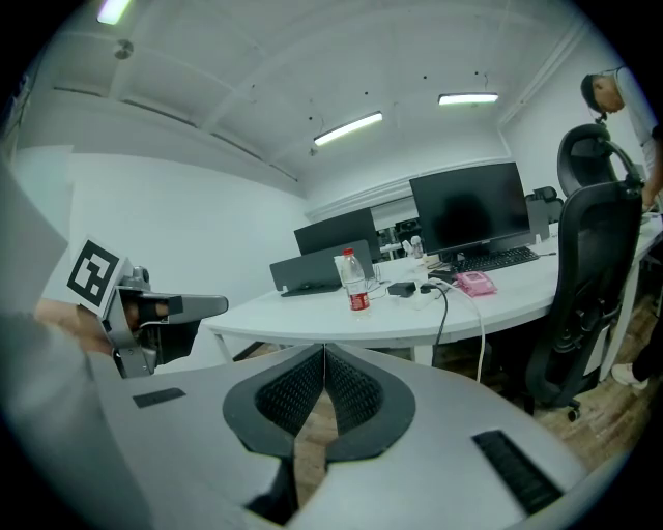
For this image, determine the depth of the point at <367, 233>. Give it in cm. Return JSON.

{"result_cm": 103.3}

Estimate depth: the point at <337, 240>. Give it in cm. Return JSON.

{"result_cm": 111.7}

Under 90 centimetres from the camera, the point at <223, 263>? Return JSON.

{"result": false}

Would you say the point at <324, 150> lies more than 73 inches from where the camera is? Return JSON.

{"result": true}

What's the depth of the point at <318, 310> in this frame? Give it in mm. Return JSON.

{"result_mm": 672}

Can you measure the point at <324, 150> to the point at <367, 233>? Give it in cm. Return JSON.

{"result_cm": 328.8}

